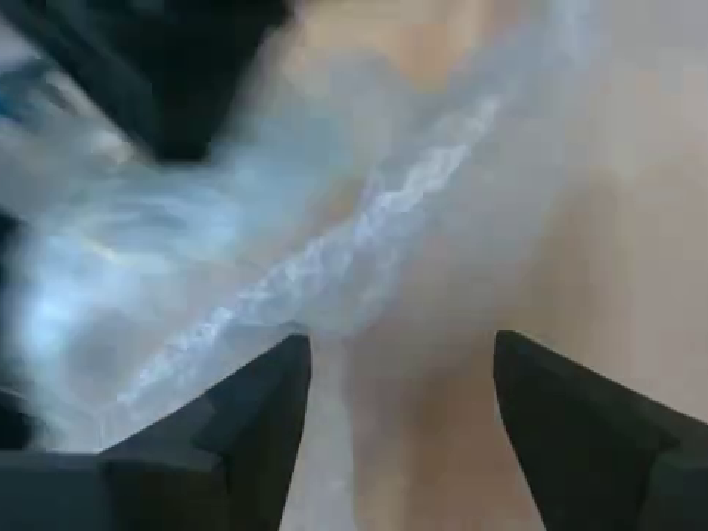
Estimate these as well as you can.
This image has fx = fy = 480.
Question: For pixel (514, 201) and pixel (416, 369), whose distance to the camera is larger?
Answer: pixel (514, 201)

Question: Has pixel (699, 306) got more than 10 centimetres of space between it and the camera? Yes or no?
Answer: Yes.

Question: Camera distance of pixel (639, 235)? (in cm) Round it. Just the number.
Answer: 20

Question: How far is pixel (553, 114) from where the picture was taken? (in cm) Round it. Just the number.
Answer: 27

